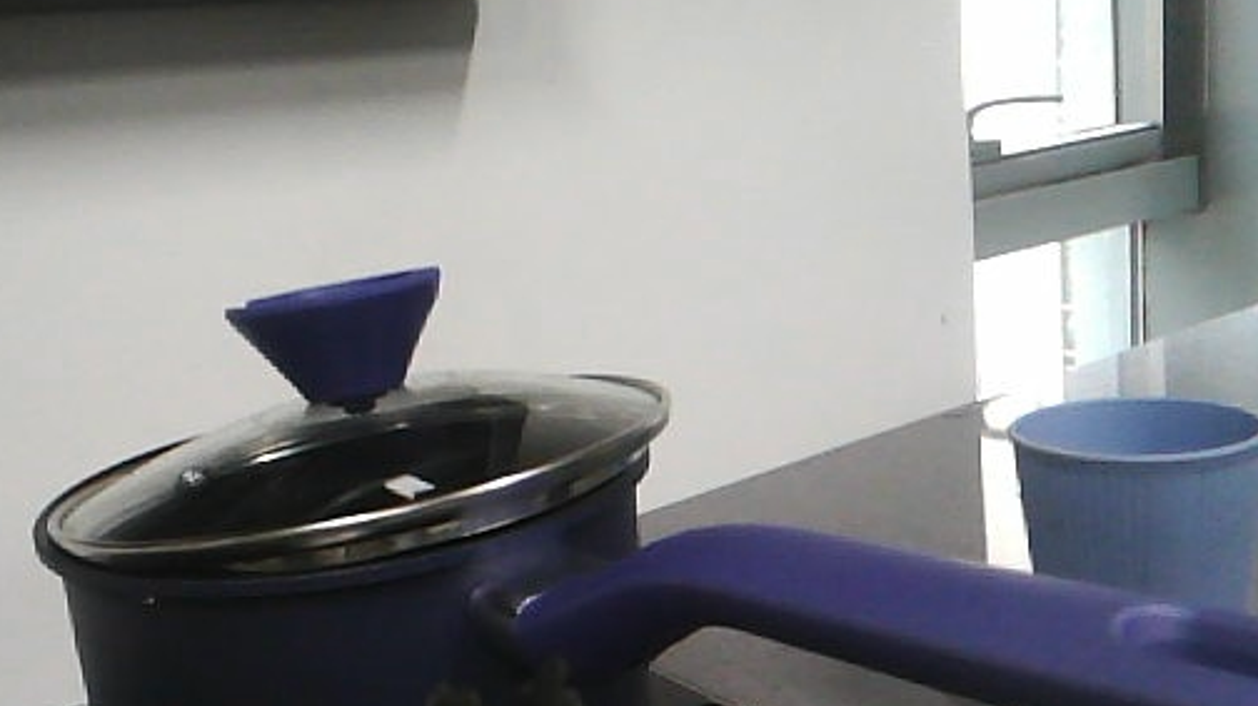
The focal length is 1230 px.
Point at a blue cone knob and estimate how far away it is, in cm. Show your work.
Pixel: (340, 330)
Edge pixels: (331, 285), (353, 405)
Apparent size = √((353 - 331)² + (405 - 285)²) = 122 px
Real size ≈ 3.3 cm
Depth = focal length × real size / apparent size = 1230 × 3.3 / 122 = 33.3 cm
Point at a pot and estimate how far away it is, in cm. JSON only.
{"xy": [305, 657], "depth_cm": 27.1}
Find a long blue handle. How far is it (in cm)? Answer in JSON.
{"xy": [902, 624], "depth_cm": 20.7}
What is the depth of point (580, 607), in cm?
25.8
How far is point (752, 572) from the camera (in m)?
0.231
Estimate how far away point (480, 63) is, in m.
0.638
